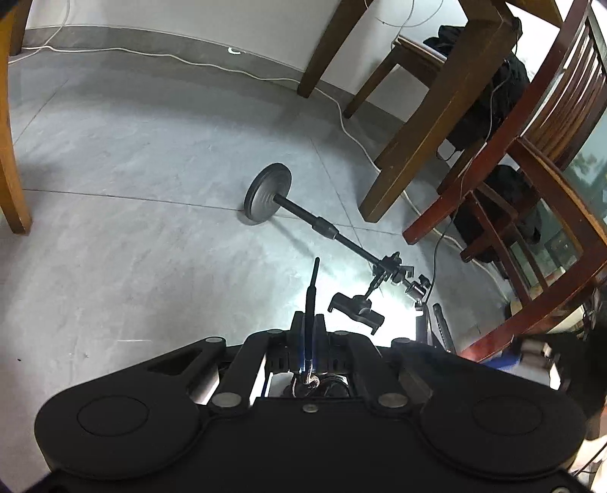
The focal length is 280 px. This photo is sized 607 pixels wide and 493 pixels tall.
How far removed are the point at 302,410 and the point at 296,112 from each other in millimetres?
989

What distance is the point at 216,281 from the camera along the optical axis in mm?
396

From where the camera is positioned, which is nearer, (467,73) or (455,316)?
(467,73)

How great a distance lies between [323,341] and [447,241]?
2.969 ft

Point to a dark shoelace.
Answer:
(312, 291)

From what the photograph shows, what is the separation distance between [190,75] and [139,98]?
0.26 metres

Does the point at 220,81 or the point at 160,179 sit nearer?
the point at 160,179

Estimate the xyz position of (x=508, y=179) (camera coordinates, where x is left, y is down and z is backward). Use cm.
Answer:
(-74.8, -27.0, -84.8)

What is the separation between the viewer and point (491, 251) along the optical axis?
90.6 centimetres

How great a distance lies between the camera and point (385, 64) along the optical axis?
893mm

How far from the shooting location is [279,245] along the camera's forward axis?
501 mm

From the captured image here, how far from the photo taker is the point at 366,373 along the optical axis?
7.4cm

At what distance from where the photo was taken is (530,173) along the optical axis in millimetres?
428

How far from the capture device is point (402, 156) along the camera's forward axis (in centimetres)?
56.6

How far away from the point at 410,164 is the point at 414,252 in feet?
0.85

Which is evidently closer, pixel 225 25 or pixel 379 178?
pixel 379 178

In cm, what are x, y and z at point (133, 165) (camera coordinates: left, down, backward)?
(32.2, -16.0, -43.5)

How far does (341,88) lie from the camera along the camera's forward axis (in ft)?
3.53
